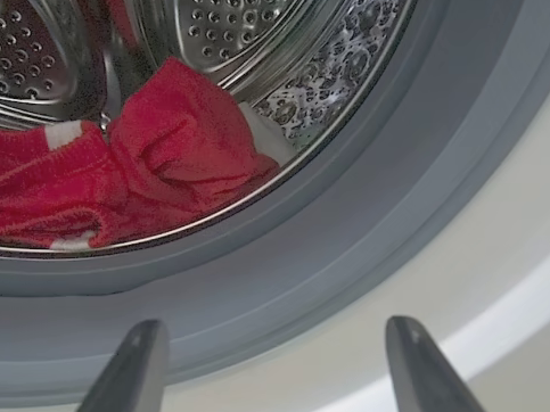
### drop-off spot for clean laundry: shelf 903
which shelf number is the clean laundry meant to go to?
it's meant to go to shelf 903.

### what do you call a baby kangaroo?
a baby kangaroo is called a joey.

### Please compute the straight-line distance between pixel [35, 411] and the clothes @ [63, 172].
around 0.102 m

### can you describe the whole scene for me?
the camera is looking into the open front of a washing machine, with a grey seal and a pale outer rim around a shiny drum. some red fabric with bits of white is lying in the bottom of the drum. two dark gripper fingers poke in from the bottom edge.

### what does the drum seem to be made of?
it looks like shiny metal, probably stainless steel.

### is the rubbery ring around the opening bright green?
no, it's grey.

